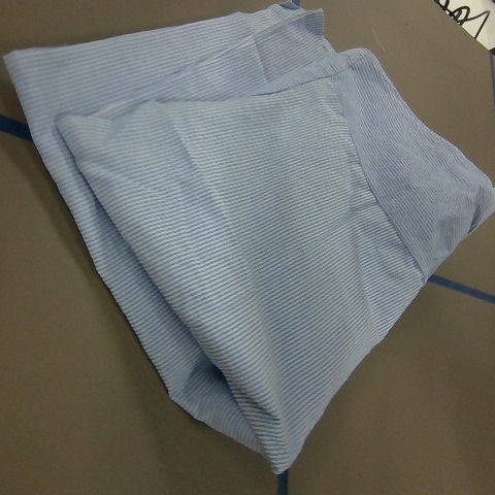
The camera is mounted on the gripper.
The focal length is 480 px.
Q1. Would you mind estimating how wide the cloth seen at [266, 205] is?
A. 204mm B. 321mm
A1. B

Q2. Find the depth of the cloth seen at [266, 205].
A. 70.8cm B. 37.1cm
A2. B

